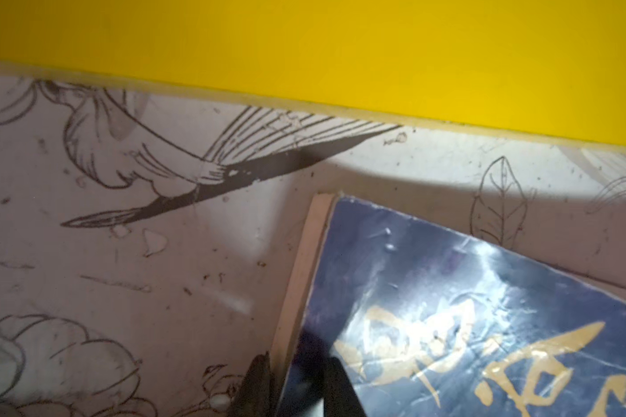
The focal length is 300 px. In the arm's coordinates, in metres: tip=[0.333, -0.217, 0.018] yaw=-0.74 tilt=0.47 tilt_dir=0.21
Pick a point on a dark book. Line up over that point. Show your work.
Dark book: pixel (510, 371)
Where the gripper would land: (294, 376)
Error right in the image ≈ 0.080 m
Error up in the image ≈ -0.009 m
Image right, in the arm's axes = (cos(yaw), sin(yaw)) = (cos(-0.74), sin(-0.74)) = (0.738, -0.674)
Image up, in the arm's axes = (-sin(yaw), cos(yaw)) = (0.674, 0.738)
Move = error right × image right + error up × image up = 0.080 × (0.738, -0.674) + (-0.009) × (0.674, 0.738) = (0.053, -0.061) m
New position = tip + move = (0.333, -0.217) + (0.053, -0.061) = (0.386, -0.278) m
Length of the move = √(0.053² + (-0.061)²) = 0.081 m
Lined up before moving (within 0.02 m)? 0.081 ≥ 0.02, so no
